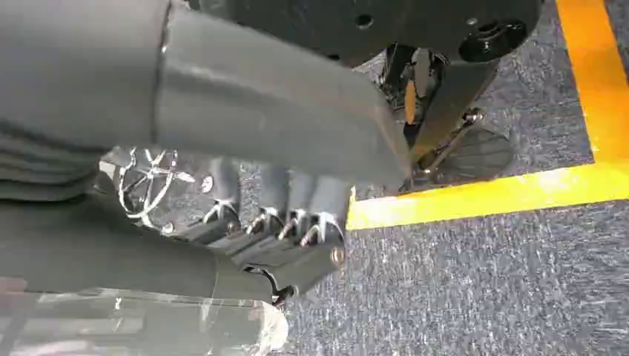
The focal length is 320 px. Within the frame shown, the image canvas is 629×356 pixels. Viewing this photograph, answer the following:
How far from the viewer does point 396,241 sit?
627 mm

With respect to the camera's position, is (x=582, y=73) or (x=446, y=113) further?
(x=582, y=73)

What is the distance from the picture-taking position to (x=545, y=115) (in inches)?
21.49

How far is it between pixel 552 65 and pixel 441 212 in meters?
0.322

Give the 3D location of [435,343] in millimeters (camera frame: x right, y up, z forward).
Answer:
(207, -281, 549)

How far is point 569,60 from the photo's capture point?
55.1cm

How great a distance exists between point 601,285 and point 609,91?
30.6 cm

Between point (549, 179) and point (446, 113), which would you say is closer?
point (446, 113)

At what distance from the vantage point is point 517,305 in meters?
0.501

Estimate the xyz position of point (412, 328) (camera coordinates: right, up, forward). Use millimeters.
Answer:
(174, -266, 573)

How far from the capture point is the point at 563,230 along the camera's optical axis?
0.491 m

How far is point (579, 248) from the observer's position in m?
0.475

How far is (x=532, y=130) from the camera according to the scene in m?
0.551

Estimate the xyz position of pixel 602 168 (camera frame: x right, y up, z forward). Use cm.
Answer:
(44.4, 1.8, 49.0)

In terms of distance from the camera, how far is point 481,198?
567 mm

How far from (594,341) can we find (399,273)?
28.7 centimetres

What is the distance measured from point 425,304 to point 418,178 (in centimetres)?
23.6

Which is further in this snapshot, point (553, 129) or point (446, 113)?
point (553, 129)

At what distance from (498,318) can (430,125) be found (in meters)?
0.340

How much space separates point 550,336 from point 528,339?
3.0cm

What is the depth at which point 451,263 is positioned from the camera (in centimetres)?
56.7
